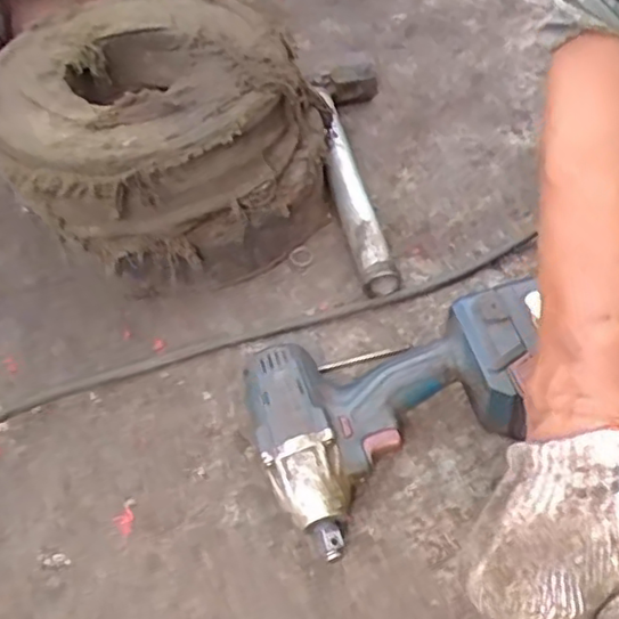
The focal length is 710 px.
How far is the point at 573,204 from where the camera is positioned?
1.128 feet

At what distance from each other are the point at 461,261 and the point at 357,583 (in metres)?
0.295

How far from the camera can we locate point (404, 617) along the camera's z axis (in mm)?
458

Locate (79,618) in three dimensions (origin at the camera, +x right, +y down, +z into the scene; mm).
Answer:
(-148, 199, 470)

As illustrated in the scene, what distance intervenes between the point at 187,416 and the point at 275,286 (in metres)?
0.146

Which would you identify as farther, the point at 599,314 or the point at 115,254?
the point at 115,254

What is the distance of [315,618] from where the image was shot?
462 millimetres

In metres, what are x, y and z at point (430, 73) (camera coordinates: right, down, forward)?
(0.135, -0.264, 0.792)

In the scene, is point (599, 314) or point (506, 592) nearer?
point (506, 592)

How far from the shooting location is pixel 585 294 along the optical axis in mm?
332

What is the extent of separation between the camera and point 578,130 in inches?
13.51

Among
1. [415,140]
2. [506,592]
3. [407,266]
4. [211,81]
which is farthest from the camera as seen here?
[415,140]

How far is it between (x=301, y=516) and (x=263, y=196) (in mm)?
259

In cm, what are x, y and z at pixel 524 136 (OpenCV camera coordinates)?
(22.5, -18.1, 73.5)

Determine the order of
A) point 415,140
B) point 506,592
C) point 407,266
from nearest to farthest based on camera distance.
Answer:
point 506,592, point 407,266, point 415,140

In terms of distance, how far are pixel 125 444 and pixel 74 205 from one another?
186 mm

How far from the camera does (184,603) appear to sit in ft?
1.543

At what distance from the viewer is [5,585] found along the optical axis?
0.488 m

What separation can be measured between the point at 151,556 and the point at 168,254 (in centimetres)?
22.6

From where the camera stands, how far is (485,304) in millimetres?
502

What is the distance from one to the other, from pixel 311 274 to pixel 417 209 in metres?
0.128

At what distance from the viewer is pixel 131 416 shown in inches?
22.17

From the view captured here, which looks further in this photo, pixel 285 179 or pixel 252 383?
pixel 285 179
